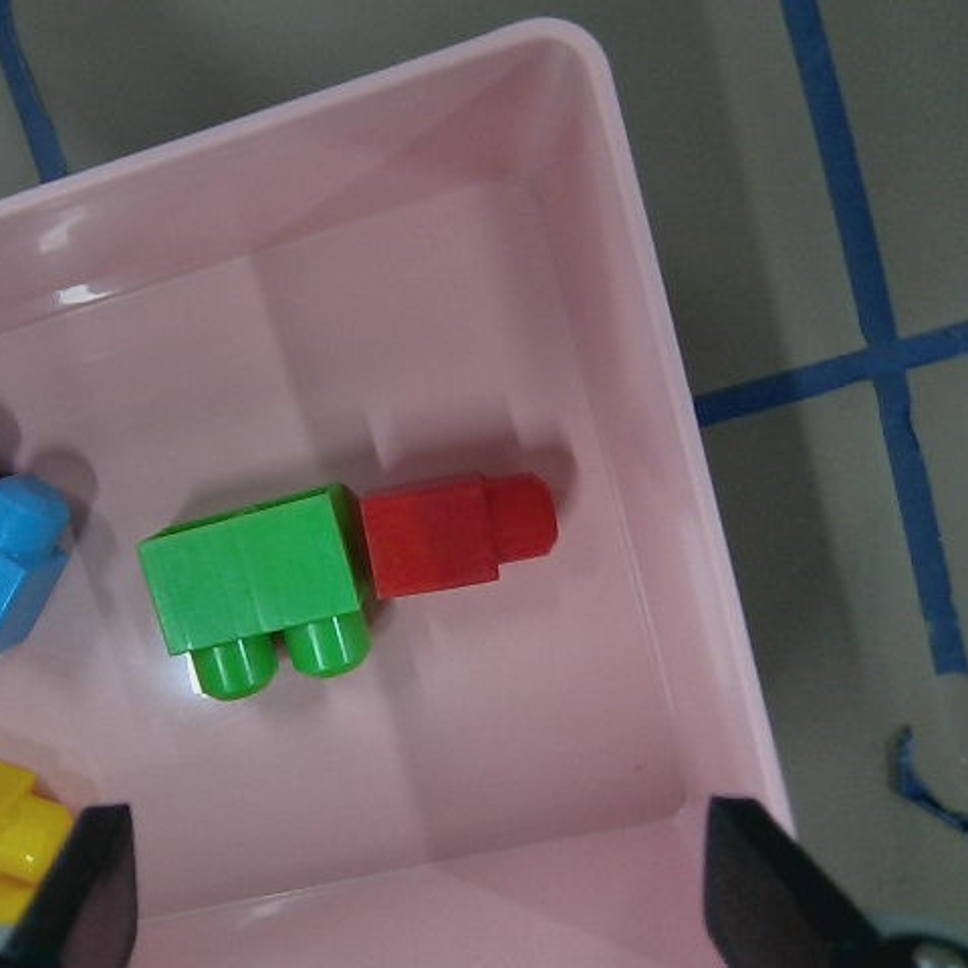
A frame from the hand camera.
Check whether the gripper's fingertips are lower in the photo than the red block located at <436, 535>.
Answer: yes
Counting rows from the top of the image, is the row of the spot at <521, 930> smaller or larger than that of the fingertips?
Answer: larger
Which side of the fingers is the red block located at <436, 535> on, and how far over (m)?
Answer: right: 0.015
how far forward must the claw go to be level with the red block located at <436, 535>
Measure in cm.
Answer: 12.4
